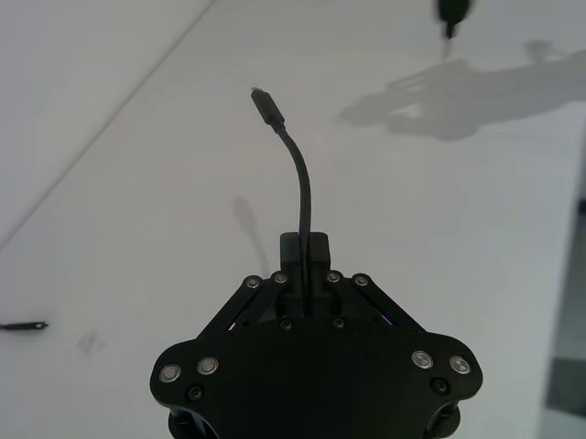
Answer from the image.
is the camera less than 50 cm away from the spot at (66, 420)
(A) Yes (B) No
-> A
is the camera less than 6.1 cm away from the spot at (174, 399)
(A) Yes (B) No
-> B
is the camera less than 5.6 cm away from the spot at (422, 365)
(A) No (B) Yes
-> A
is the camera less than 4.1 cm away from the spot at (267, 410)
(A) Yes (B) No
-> B
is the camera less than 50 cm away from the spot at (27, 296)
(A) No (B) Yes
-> B
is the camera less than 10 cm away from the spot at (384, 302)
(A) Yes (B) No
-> B
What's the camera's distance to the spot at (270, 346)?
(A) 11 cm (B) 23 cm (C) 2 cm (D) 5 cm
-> A
